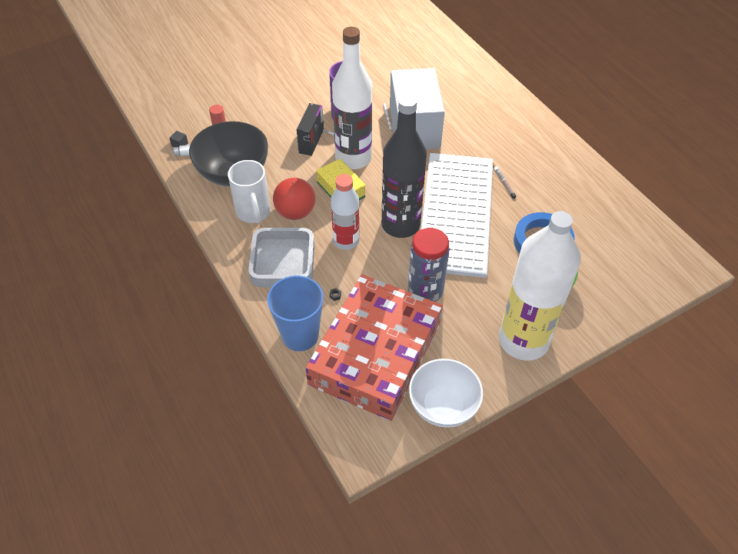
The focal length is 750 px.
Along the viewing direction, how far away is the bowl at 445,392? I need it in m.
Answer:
It's 1.22m away.
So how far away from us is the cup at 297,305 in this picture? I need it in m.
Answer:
Depth: 1.28m.
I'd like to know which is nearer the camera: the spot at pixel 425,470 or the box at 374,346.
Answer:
The box at 374,346.
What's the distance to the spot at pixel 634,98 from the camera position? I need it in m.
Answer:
I'd say 2.90m.
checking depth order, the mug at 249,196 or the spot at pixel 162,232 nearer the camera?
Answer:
The mug at 249,196.
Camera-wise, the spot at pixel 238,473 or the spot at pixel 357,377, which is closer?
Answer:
the spot at pixel 357,377
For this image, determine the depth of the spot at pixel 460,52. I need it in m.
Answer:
Close to 1.77m.
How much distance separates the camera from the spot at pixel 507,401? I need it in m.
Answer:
1.22m from the camera.
